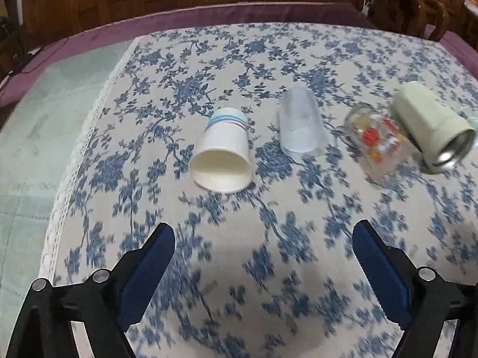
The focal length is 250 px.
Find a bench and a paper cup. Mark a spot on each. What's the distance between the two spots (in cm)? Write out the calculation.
Bench: pixel (304, 12), depth ≈ 95.4 cm
Paper cup: pixel (223, 152), depth ≈ 24.4 cm
Gap across the image ≈ 68.1 cm
Depth gap = 95.4 − 24.4 = 71.0 cm
Distance = √(gap across the image² + depth gap²) = √(68.1² + 71.0²) = 98.4 cm
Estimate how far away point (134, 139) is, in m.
0.333
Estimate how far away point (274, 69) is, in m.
0.449
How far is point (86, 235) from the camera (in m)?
0.237
